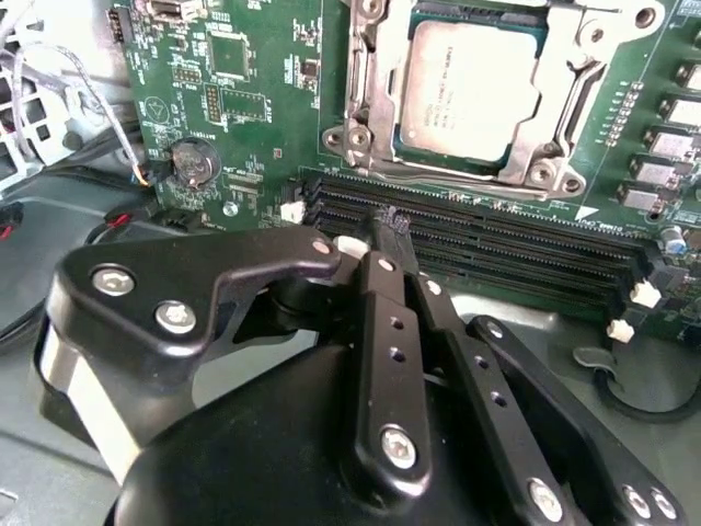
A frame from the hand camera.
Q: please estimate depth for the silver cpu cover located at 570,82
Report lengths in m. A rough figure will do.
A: I'd estimate 0.14 meters.
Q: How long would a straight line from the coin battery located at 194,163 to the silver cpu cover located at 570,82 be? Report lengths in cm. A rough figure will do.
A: The distance is about 16 centimeters.
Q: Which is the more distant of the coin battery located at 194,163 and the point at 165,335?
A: The more distant is the coin battery located at 194,163.
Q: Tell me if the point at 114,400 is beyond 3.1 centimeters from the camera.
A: Yes
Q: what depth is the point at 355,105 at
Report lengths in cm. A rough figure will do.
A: Somewhere near 16 centimeters.
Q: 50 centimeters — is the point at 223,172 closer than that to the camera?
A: Yes
